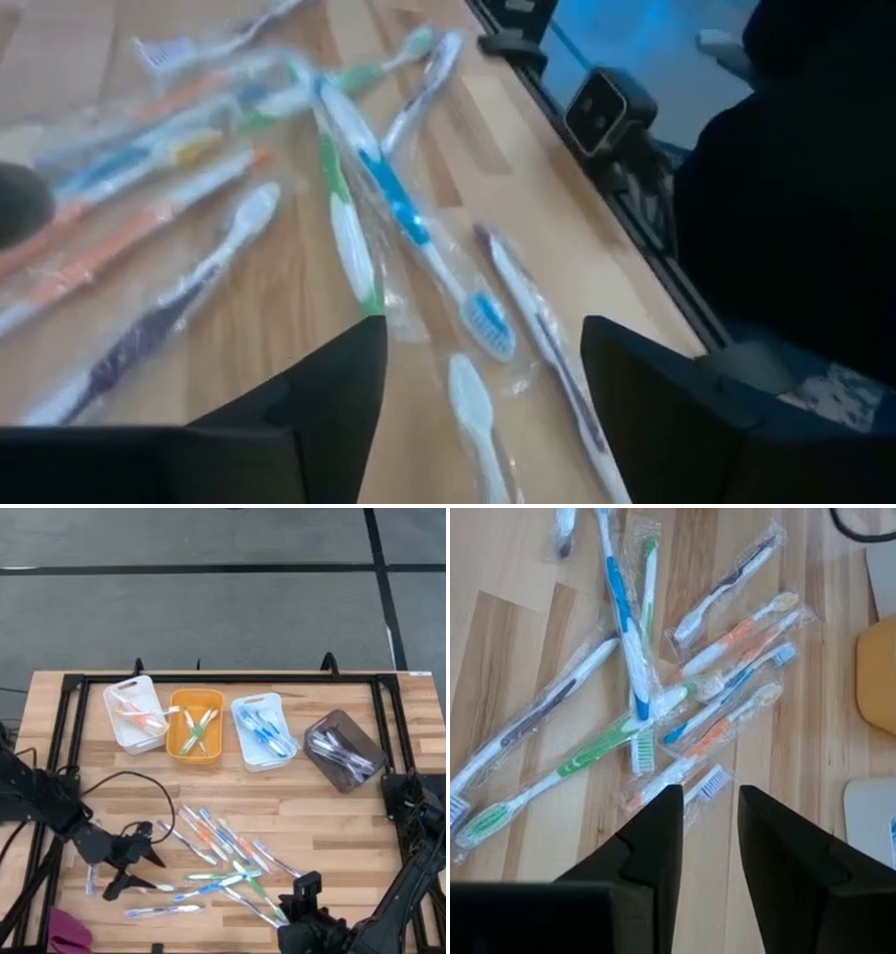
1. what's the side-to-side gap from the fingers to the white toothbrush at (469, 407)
Best guess: 4 millimetres left.
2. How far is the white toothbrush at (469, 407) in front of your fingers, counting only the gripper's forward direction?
About 38 millimetres, forward only.
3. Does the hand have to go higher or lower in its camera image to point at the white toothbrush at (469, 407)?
The answer is down.
